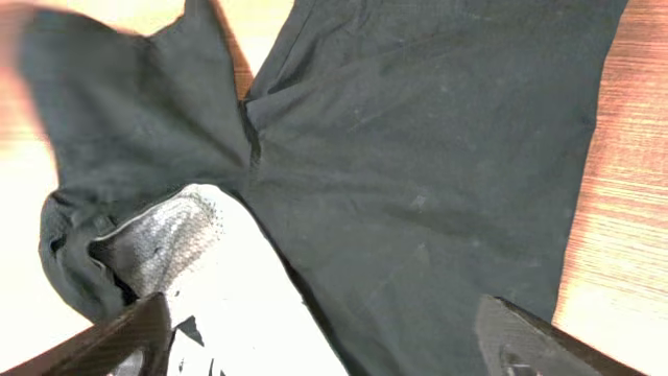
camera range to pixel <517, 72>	0.262 meters
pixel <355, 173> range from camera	0.292 meters
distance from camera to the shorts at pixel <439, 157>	0.268 meters
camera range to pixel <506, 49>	0.269 meters
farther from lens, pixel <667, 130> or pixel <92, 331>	pixel <667, 130>
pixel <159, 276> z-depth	0.340 meters
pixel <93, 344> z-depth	0.064 meters
